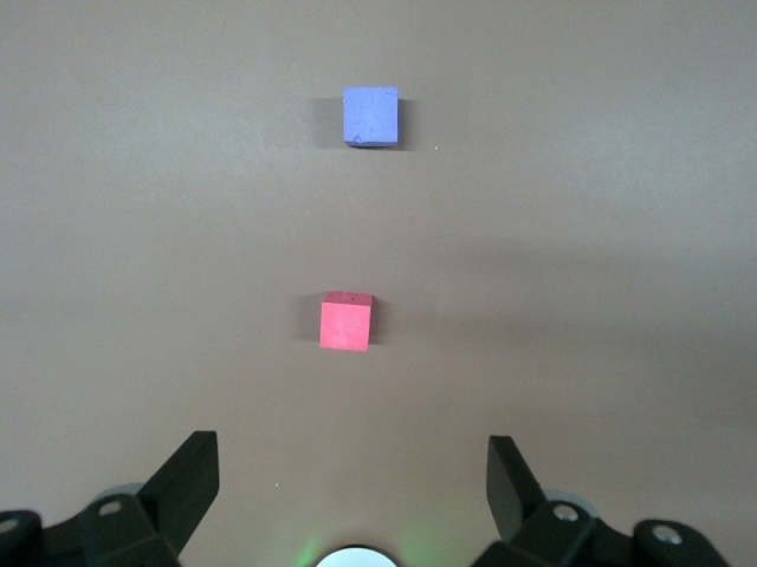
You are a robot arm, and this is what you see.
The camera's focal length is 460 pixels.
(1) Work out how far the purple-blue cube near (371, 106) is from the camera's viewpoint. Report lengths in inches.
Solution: around 20.1 inches
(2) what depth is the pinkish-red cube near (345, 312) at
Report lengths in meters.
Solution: around 0.563 meters
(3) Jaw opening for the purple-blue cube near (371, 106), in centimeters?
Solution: around 6.0 centimeters
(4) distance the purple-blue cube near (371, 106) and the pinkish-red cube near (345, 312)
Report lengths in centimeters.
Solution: around 24.0 centimeters
